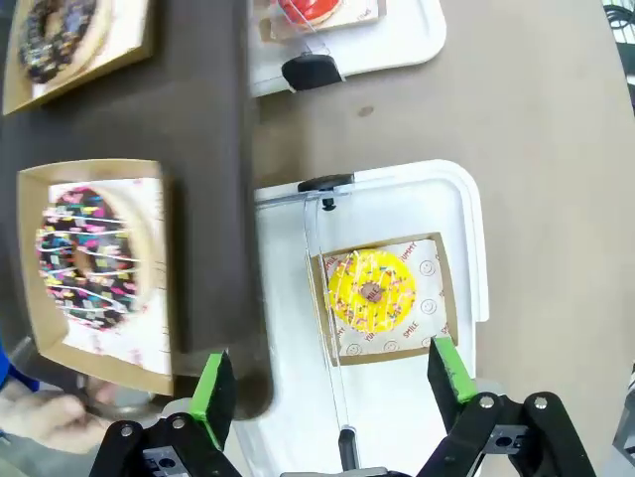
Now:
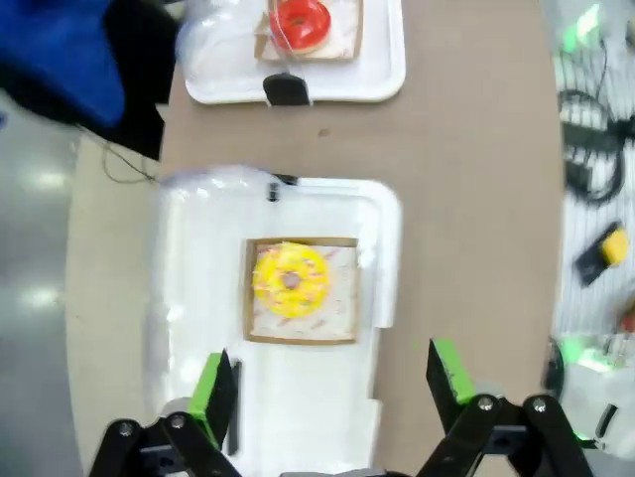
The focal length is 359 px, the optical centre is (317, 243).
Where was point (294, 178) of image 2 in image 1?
[349, 176]
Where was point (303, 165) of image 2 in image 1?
[350, 154]
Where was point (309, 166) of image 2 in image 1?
[357, 154]
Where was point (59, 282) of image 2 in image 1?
hidden
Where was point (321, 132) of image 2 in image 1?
[363, 111]
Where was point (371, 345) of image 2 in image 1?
[474, 339]
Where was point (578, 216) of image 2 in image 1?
out of view
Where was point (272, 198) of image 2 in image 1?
[327, 206]
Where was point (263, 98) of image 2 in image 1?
[285, 87]
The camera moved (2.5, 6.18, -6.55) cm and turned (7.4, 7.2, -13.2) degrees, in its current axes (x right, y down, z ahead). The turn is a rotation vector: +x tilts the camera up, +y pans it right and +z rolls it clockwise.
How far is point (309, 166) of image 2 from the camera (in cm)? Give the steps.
Match in image 1: (357, 154)
Lens distortion: small
Without the rotation = (357, 154) rotated by (-7.4, -7.2, 13.2) degrees = (325, 208)
Disparity in y = 208 − 166 = 42 px
Pixels from centre = 208 − 243 = -35 px
Depth = (focal length × move down − pixels from centre × move ahead) ÷ disparity = (359 × 6.18 − (-35) × (-6.55)) ÷ 42 = (2218.62 − 229.25) ÷ 42 = 1989.37 ÷ 42 = 47.4 cm
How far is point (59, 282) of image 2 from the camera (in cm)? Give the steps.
Match in image 1: hidden, so can't triangulate
Depth ≈ 149.9 cm
